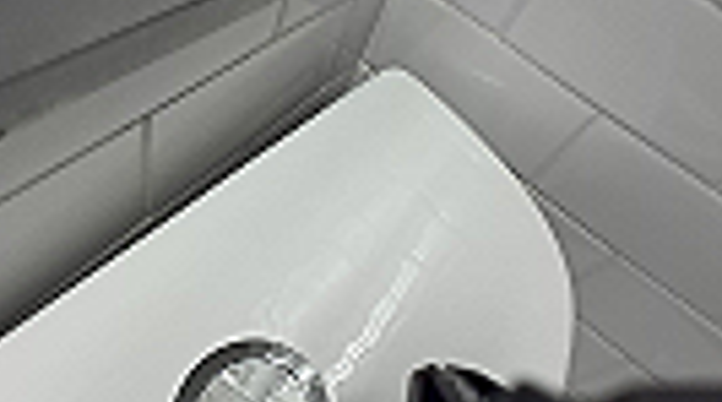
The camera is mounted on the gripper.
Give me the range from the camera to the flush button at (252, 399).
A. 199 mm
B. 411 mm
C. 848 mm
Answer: A
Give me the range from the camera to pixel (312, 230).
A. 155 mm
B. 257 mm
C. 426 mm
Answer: B
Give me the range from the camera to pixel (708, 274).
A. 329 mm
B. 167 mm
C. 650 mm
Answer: A
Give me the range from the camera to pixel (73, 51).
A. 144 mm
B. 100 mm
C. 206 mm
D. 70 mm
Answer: A
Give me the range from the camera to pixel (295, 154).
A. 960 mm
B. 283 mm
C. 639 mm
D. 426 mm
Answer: B
